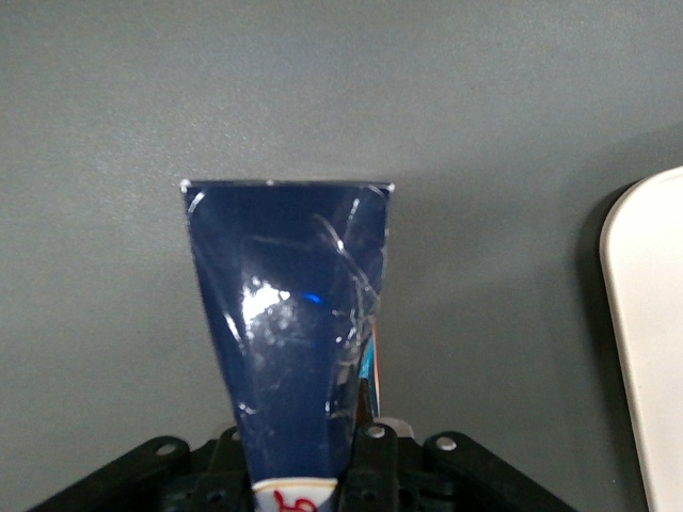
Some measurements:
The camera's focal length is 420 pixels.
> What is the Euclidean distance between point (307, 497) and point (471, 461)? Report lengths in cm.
~4.0 cm.
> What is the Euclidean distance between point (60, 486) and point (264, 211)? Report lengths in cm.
~25.0 cm.
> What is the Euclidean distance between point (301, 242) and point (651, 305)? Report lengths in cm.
~20.2 cm.
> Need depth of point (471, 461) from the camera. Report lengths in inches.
~3.9 in.
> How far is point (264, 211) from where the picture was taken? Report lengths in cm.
~9.1 cm.
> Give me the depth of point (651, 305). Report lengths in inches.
~8.1 in.
